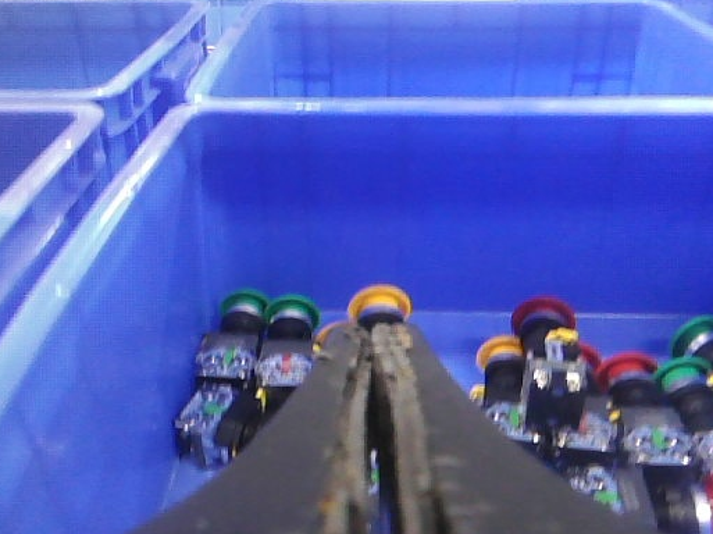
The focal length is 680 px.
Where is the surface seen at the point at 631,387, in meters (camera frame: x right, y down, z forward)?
(0.161, 0.070, 0.405)

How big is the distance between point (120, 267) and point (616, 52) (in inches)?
23.75

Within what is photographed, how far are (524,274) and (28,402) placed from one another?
0.34 meters

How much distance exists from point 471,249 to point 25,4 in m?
0.54

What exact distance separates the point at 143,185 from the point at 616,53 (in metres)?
0.57

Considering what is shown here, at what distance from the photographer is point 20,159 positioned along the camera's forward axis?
0.43 metres

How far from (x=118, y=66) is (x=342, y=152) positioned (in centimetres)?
39.4

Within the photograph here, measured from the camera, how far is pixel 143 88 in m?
0.51

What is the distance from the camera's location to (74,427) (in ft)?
0.88

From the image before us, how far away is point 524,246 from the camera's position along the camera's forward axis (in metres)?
0.47

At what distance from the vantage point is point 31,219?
337 millimetres

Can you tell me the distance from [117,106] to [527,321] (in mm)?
303

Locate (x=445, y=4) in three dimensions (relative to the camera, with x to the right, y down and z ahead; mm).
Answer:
(92, -272, 690)

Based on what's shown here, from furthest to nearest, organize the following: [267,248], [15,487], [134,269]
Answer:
1. [267,248]
2. [134,269]
3. [15,487]

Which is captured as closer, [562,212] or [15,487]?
[15,487]

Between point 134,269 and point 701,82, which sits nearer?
point 134,269

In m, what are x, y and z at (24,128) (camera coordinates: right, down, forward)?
(-0.206, -0.086, 0.425)

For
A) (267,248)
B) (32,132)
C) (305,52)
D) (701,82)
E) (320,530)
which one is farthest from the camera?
(305,52)

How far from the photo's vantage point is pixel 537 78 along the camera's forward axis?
733 mm

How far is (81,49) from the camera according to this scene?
0.71 metres

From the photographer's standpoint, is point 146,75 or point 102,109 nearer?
point 102,109

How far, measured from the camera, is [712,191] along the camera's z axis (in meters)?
0.45

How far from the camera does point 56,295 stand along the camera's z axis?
26.0 cm
